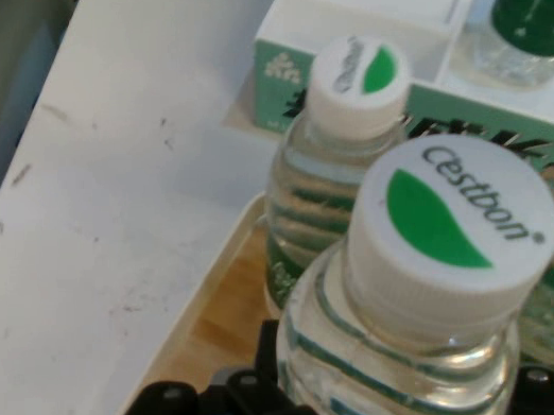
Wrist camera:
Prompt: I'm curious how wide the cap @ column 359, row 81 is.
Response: about 31 millimeters

